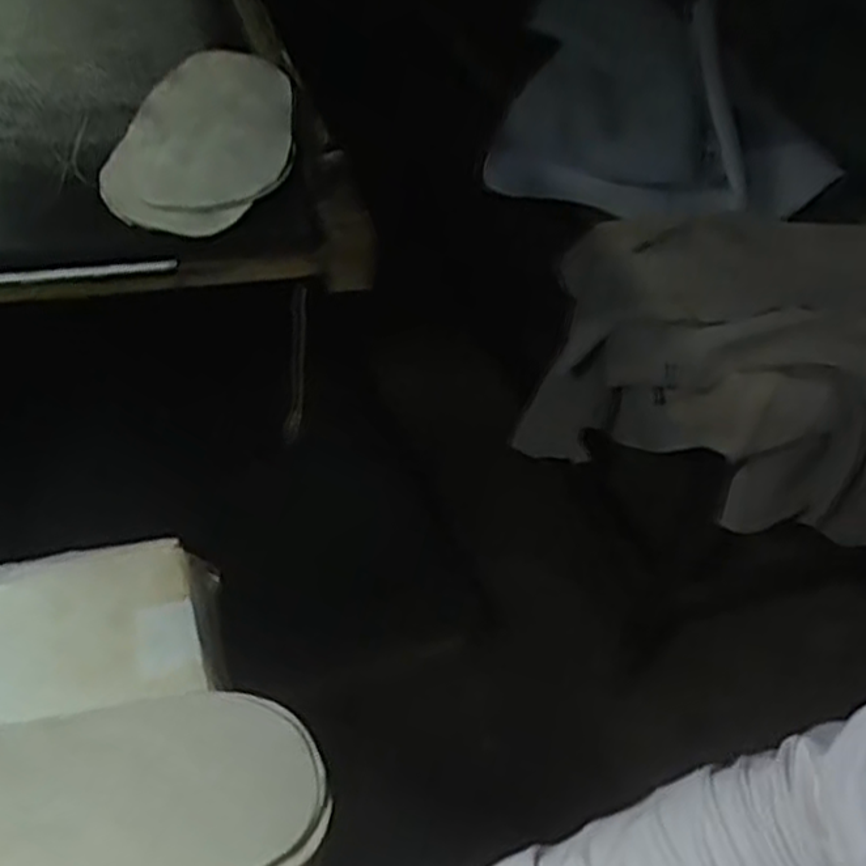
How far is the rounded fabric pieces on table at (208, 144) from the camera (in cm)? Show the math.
Edge pixels: (100, 169), (290, 169)
Actual size ≈ 15.8 cm
Size in pixels = 290 − 100 = 190 px
Focal length ≈ 920 px
Depth = focal length × actual size / size in pixels = 920 × 15.8 / 190 = 76.5 cm
